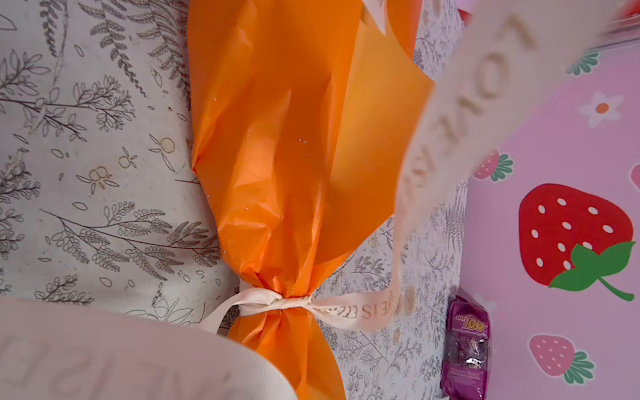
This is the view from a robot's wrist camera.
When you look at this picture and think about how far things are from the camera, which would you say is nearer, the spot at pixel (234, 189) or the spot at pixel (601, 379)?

The spot at pixel (234, 189)

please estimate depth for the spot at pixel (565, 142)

~74.0cm

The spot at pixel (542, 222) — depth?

~72.5cm

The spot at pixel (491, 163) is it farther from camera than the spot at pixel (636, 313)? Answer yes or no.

Yes

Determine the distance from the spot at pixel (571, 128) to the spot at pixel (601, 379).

~41.8cm

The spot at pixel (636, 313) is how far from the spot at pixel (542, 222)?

~19.2cm

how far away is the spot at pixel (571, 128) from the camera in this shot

~74.2cm

